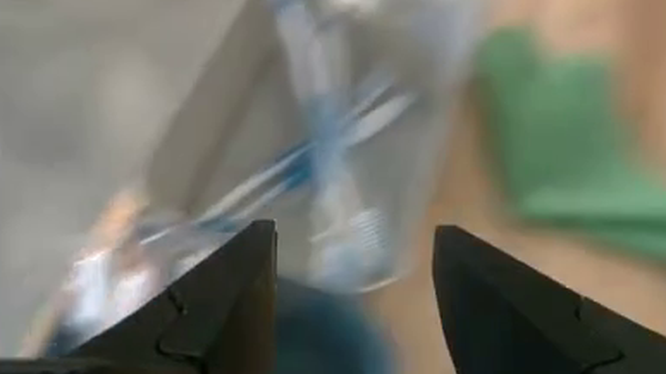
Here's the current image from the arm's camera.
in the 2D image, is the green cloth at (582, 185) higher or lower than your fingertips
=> The green cloth at (582, 185) is higher in the 2D image.
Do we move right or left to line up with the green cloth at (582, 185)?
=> That's right.
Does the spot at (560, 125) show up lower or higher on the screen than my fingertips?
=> The spot at (560, 125) is higher in the shot.
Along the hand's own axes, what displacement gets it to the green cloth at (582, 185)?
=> It's 16.0 cm to the right, 7.7 cm down and 22.4 cm forward in the gripper's frame.
